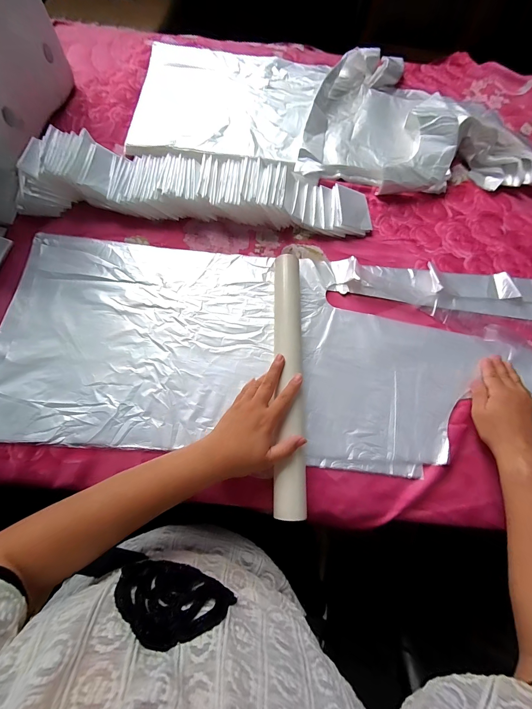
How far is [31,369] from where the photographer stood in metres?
0.409

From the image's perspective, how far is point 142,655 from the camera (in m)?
0.212

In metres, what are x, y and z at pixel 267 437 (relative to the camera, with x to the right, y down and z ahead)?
(0.001, 0.097, 0.348)

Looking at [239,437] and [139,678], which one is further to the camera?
[239,437]

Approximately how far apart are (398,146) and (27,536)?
77.7 cm

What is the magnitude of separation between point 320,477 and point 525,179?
638 mm

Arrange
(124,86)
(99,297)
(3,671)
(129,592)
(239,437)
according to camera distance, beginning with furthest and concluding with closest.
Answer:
(124,86) > (99,297) > (239,437) > (129,592) > (3,671)

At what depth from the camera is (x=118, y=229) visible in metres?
0.504

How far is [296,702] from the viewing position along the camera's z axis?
7.91 inches

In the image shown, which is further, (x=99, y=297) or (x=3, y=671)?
(x=99, y=297)

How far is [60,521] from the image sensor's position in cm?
26.9

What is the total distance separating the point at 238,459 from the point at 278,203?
1.277ft

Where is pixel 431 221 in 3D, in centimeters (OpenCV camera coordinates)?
(29.3, -23.6, 53.0)

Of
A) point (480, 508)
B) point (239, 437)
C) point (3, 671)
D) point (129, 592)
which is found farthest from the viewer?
point (480, 508)

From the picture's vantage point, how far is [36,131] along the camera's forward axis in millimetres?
503

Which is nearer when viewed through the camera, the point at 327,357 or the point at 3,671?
the point at 3,671

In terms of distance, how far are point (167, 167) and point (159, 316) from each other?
251 mm

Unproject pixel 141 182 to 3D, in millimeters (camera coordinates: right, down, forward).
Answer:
(-199, -275, 478)

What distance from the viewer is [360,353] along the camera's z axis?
441 mm

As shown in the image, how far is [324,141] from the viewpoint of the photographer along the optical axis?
0.557 m

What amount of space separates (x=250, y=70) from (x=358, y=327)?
0.579 m

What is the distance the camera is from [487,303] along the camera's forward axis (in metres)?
0.483

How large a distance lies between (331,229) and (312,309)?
0.151 metres
